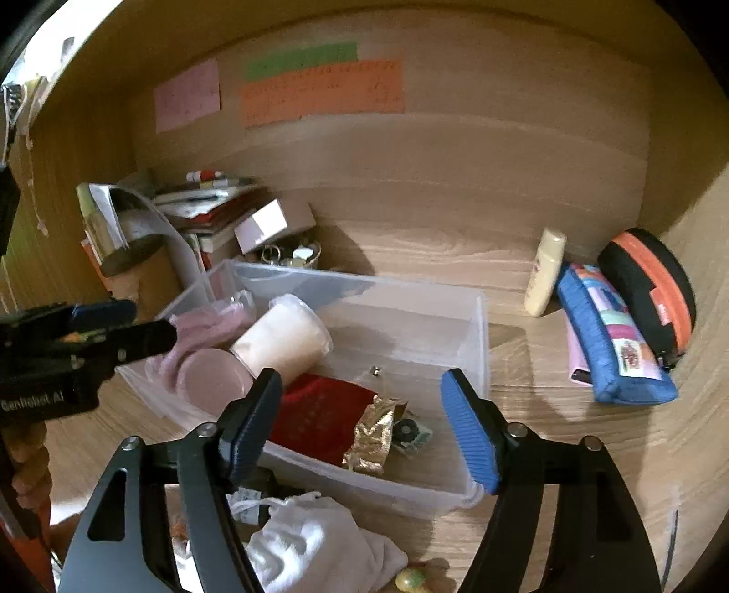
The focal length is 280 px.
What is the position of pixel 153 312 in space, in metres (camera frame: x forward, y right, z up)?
(0.250, -0.230, -0.010)

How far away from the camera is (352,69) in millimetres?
227

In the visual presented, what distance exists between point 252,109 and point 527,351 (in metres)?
0.426

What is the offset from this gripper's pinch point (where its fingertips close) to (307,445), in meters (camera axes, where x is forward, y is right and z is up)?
(0.034, -0.036, -0.055)

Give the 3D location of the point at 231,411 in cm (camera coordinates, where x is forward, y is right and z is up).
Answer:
(8.2, -4.3, -3.6)

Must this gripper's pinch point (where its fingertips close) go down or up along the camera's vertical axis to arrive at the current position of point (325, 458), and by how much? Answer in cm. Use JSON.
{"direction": "down", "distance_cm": 5.9}

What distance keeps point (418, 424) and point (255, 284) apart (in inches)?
8.19

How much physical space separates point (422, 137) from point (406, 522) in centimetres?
34.2

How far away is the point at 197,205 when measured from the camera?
0.256m

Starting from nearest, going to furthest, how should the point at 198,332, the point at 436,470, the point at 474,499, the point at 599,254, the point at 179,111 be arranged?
the point at 474,499
the point at 436,470
the point at 198,332
the point at 599,254
the point at 179,111

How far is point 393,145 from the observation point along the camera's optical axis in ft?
0.895

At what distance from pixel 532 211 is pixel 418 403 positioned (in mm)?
247

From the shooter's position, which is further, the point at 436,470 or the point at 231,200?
the point at 231,200

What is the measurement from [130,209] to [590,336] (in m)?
0.515

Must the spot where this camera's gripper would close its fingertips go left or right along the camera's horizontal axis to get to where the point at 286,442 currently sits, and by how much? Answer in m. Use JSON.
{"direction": "left", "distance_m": 0.050}

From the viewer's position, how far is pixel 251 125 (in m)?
0.287

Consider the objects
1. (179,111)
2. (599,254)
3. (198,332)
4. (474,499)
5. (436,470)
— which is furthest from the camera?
(179,111)

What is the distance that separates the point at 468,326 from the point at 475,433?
0.162 metres

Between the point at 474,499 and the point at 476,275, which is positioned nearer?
the point at 474,499

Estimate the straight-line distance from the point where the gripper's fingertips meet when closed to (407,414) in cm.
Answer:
9.2

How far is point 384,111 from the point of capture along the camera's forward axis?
251 millimetres

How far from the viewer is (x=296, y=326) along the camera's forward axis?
208mm

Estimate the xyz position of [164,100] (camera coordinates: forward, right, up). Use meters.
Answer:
(0.268, -0.305, 0.316)

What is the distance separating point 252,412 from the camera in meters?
0.081

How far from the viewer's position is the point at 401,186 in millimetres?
299

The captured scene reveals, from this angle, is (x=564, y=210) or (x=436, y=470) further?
(x=564, y=210)

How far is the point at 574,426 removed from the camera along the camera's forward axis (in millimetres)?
173
